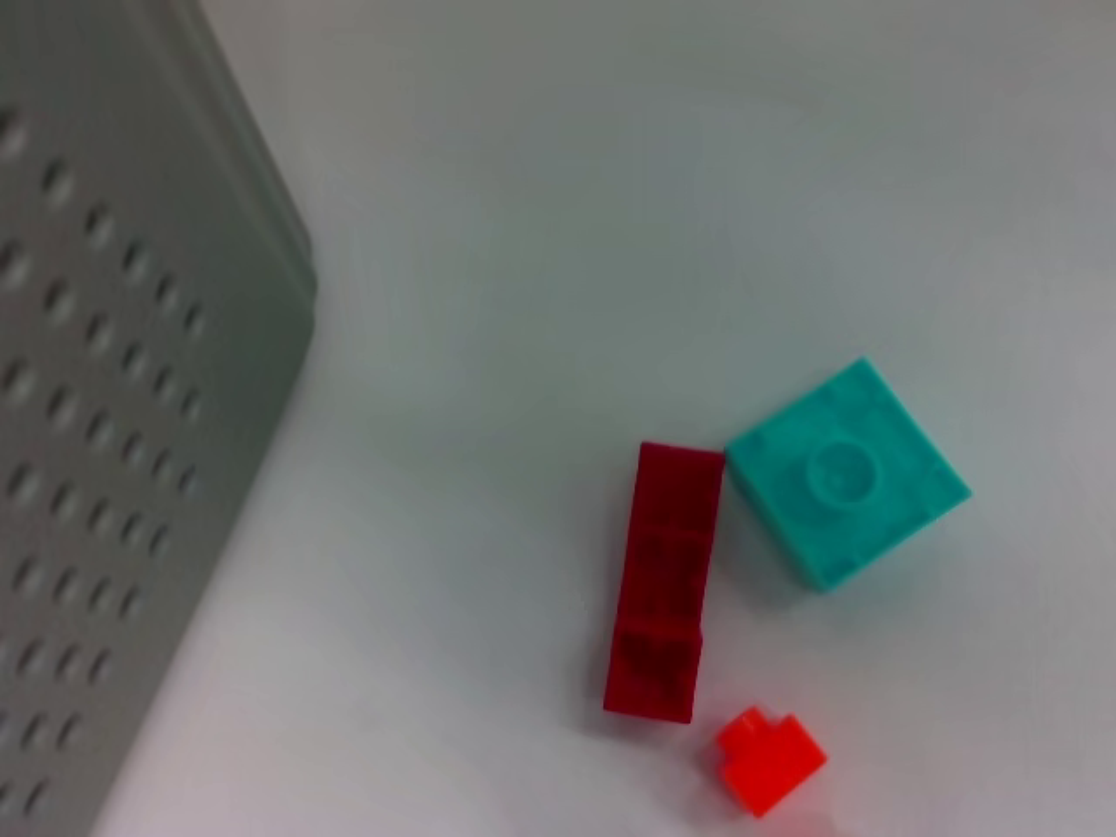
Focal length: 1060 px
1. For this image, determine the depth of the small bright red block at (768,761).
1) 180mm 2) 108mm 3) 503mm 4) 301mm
1)
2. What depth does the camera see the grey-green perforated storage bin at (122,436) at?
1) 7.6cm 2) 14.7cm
2)
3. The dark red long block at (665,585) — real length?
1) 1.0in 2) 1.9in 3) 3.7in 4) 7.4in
2)
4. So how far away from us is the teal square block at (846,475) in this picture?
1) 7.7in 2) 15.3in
1)
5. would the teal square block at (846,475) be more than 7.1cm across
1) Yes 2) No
2)
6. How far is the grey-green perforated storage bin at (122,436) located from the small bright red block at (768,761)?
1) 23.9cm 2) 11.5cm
2)
